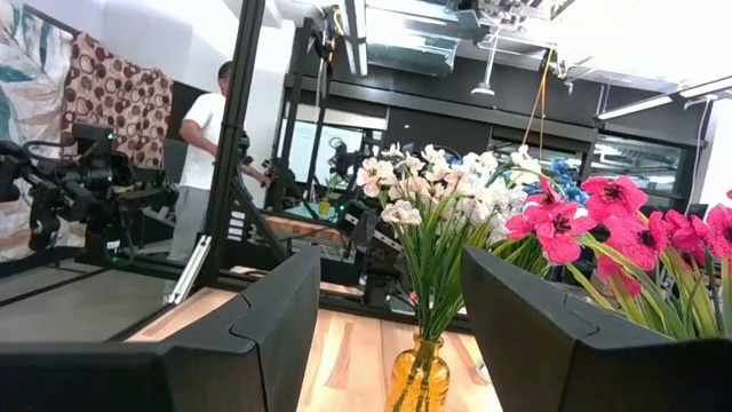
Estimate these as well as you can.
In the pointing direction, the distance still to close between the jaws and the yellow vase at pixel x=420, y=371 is 20.2 cm.
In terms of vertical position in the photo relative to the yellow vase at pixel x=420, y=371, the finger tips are further up.
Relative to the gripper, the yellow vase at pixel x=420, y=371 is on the right.
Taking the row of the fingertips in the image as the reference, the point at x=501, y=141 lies above it.
